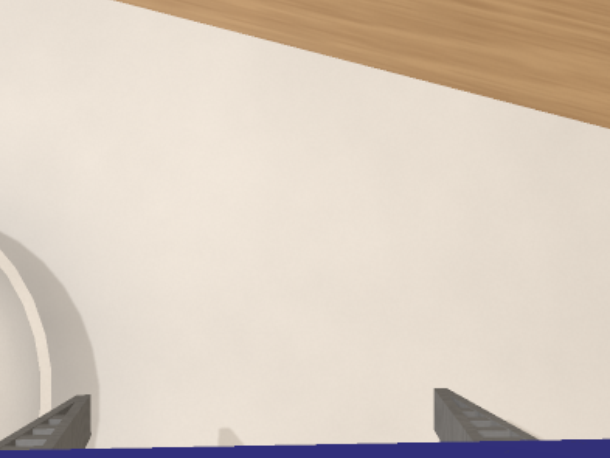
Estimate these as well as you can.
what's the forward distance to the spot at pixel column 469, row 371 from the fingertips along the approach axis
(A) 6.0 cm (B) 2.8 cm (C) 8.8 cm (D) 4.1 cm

A

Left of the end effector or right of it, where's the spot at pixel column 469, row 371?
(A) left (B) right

B

